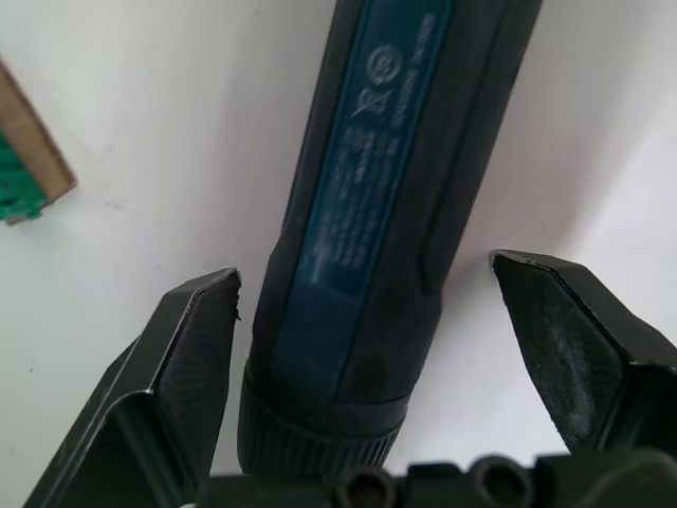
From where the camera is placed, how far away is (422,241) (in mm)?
74

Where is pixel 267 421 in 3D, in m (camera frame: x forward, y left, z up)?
(0.087, 0.015, -0.036)

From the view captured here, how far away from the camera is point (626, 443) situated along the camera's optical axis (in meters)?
0.063

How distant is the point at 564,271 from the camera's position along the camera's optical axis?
3.01 inches

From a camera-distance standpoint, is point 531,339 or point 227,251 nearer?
point 531,339

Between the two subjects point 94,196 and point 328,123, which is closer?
point 328,123

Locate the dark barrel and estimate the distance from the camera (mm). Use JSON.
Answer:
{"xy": [364, 213], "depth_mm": 71}

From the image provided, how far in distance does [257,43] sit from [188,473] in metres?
0.089

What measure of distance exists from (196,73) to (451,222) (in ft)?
0.233

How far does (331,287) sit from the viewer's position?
75 millimetres

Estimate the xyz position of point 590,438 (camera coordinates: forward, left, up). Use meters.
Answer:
(0.068, -0.042, -0.031)

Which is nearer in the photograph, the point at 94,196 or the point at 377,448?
the point at 377,448

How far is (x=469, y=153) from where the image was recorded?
0.073m

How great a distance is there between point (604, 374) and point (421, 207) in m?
0.039

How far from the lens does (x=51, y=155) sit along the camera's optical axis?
0.105 meters

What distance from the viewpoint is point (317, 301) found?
7.6 centimetres

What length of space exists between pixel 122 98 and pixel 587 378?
12.0 centimetres

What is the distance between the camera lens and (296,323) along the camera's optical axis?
79mm
